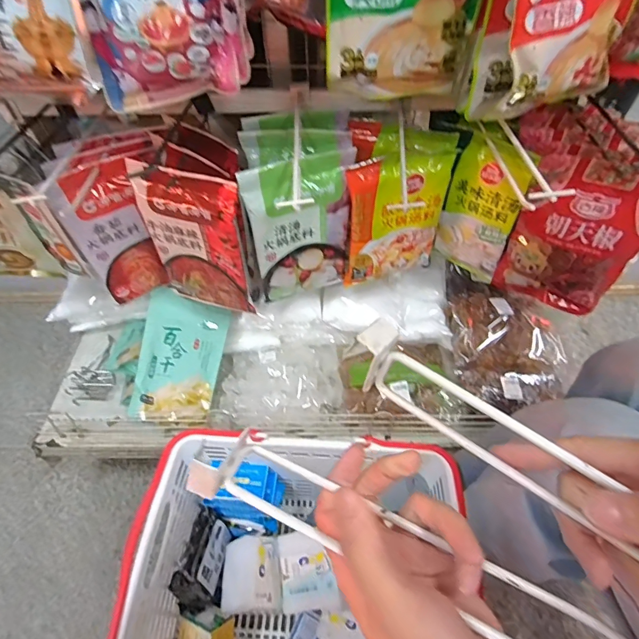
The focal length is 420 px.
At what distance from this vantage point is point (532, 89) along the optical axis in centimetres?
41.1

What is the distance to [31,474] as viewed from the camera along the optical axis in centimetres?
84.7

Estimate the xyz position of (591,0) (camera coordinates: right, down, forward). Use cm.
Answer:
(24.4, -28.6, 37.6)

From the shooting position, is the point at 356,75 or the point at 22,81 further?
the point at 356,75

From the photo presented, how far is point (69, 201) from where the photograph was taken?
54.6 cm

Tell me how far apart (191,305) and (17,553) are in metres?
0.555

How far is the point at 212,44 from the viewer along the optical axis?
0.364 meters

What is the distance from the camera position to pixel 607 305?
108.5cm

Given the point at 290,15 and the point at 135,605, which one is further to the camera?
the point at 135,605

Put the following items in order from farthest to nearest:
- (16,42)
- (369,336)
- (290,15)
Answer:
(290,15)
(16,42)
(369,336)

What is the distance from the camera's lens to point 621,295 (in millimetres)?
1101

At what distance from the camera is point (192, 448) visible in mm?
681

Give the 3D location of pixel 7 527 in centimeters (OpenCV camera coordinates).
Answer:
(-58.7, 39.1, 78.9)

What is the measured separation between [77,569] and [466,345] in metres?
0.794

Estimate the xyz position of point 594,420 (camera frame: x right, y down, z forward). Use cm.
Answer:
(25.3, 9.3, 38.5)

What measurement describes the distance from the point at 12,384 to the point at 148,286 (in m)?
0.536

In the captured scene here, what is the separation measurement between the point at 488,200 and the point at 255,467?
55.3cm

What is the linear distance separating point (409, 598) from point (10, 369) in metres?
1.092

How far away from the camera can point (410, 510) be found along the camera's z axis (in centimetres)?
26.0

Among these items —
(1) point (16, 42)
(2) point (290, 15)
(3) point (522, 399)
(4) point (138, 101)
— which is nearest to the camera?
(1) point (16, 42)

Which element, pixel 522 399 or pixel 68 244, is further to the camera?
pixel 522 399

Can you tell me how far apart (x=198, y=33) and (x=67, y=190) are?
11.94 inches

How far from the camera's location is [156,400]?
695 millimetres
